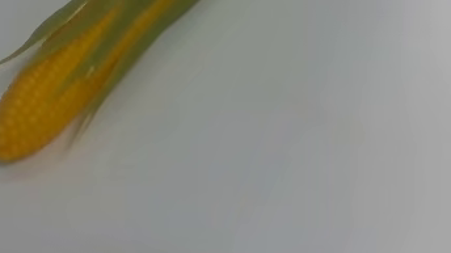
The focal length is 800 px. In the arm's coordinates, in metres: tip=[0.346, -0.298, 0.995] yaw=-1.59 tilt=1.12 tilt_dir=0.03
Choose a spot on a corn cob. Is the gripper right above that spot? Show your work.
Corn cob: at (102, 32)
Spot straight below the gripper: below the image
Offset right in the image ≈ -0.069 m
Offset up in the image ≈ 0.218 m
Image right, in the arm's axes = (cos(yaw), sin(yaw)) = (cos(-1.59), sin(-1.59)) = (-0.019, -1.000)
Image up, in the arm's axes = (-sin(yaw), cos(yaw)) = (1.000, -0.019)
Move = offset right * image right + offset up * image up = -0.069 * (-0.019, -1.000) + 0.218 * (1.000, -0.019) = (0.219, 0.065) m
Goal = tip + move = (0.346, -0.298) + (0.219, 0.065) = (0.565, -0.233) m
Distance to move = sqrt(0.219^2 + 0.065^2) = 0.228 m
Lined up (within 0.02 m)? 0.228 >= 0.02, so no
